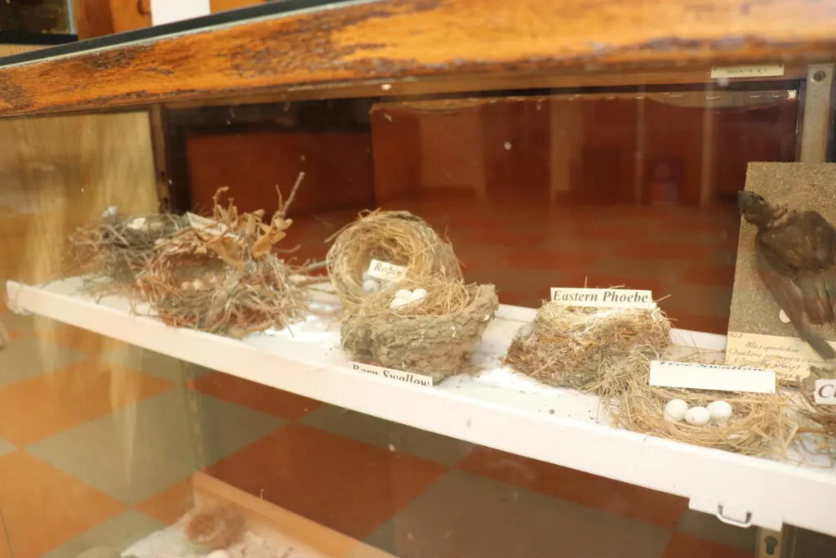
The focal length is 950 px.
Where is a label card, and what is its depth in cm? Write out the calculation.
Pixel: (711, 377)
Edge pixels: (651, 372), (774, 381)
Span in pixels = sqrt((774 - 651)**2 + (381 - 372)**2) = 123 px
Physical span ~ 9.8 cm
Distance from the camera = focal length * physical span / span in pixels = 950 * 9.8 / 123 = 75.7 cm
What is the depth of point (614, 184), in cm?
94.1
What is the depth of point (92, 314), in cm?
106.2
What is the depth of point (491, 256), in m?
1.05
